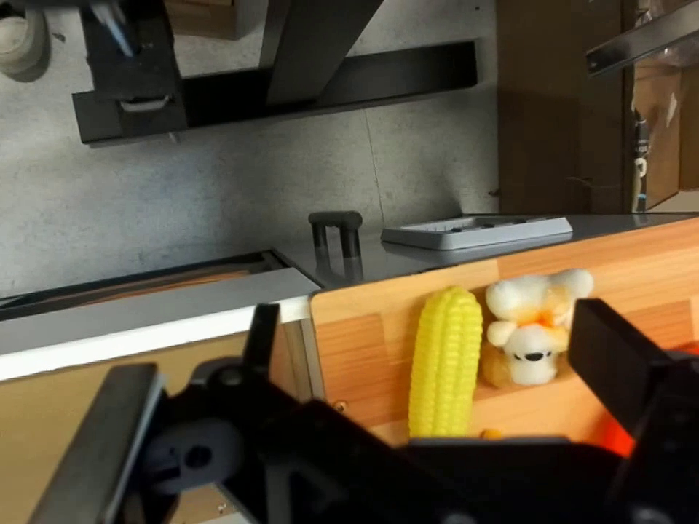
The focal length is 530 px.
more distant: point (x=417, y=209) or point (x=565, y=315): Point (x=417, y=209)
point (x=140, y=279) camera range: 806 mm
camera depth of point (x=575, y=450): 97 mm
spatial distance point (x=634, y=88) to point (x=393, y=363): 410 mm
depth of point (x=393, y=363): 289 mm
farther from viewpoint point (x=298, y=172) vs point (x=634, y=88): Point (x=298, y=172)
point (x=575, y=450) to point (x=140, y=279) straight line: 795 mm
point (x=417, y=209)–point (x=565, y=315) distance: 669 mm
